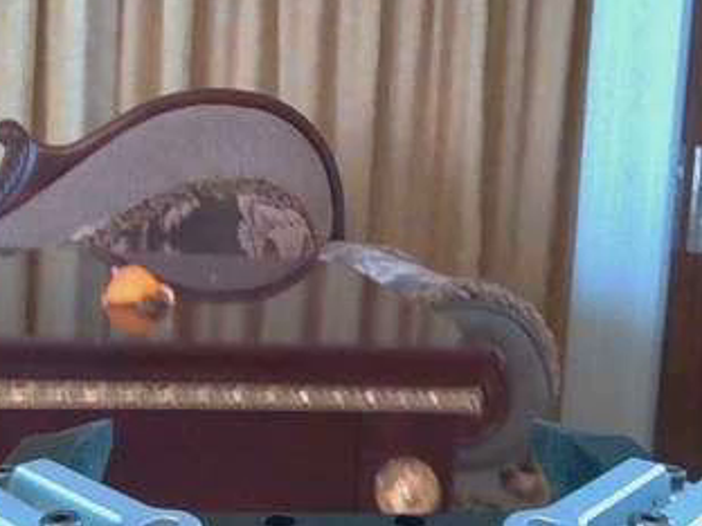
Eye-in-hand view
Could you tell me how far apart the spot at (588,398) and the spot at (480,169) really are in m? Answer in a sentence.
The vector from the spot at (588,398) to the spot at (480,169) has a length of 0.80 meters.
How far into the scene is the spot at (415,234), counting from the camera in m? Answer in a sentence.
From where the picture was taken, the spot at (415,234) is about 2.90 meters away.
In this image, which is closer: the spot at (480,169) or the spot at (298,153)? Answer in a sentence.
The nearer to the camera, of the spot at (480,169) and the spot at (298,153), is the spot at (298,153).
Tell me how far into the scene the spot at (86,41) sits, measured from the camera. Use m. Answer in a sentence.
The camera's distance to the spot at (86,41) comes out to 2.47 meters.
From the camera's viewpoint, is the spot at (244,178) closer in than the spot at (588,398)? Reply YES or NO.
YES.
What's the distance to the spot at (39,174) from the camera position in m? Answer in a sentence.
The spot at (39,174) sits 2.04 meters from the camera.
